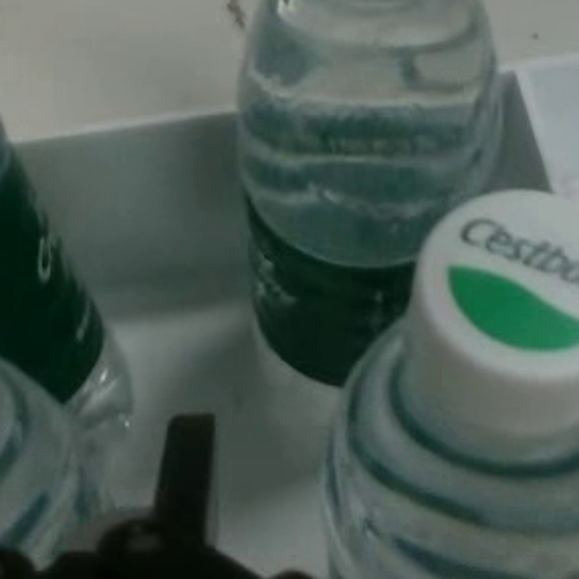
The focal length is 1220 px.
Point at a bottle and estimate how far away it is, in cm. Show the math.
Position in the image: (368, 79)
Edge pixels: (239, 91), (497, 91)
Size in the image = 497 - 239 = 258 px
Physical size ~ 5.6 cm
Distance from the camera = focal length * physical size / size in the image = 1220 * 5.6 / 258 = 26.5 cm
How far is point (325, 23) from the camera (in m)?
0.241
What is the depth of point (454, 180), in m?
0.270
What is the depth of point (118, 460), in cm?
36.2
